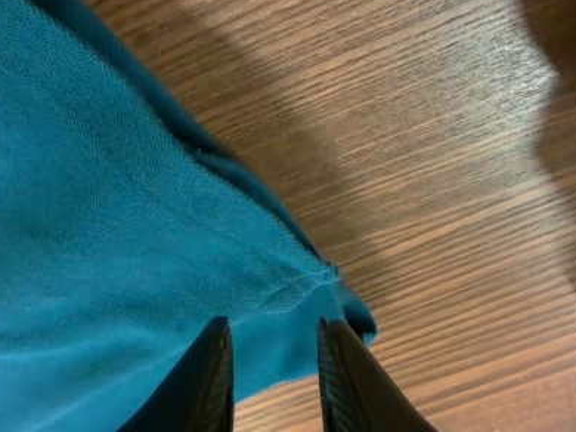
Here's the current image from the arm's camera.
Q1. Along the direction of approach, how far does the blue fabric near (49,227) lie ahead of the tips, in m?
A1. 0.064

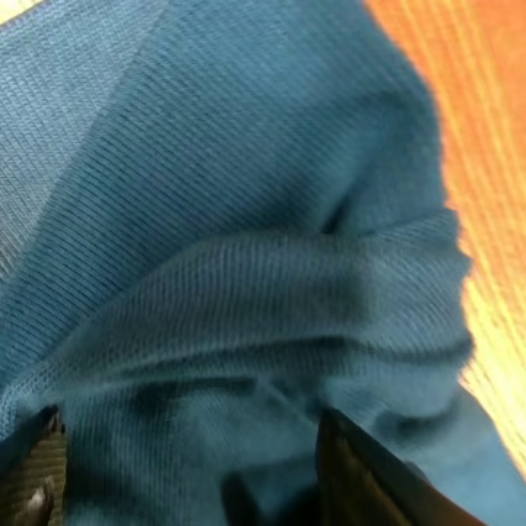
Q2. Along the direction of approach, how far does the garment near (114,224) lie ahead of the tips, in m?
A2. 0.021

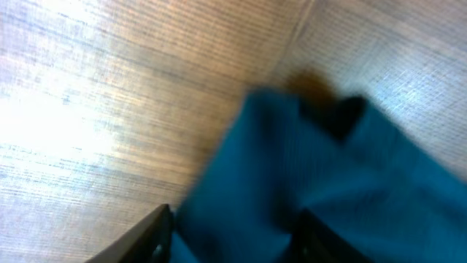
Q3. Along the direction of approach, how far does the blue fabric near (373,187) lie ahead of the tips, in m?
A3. 0.028

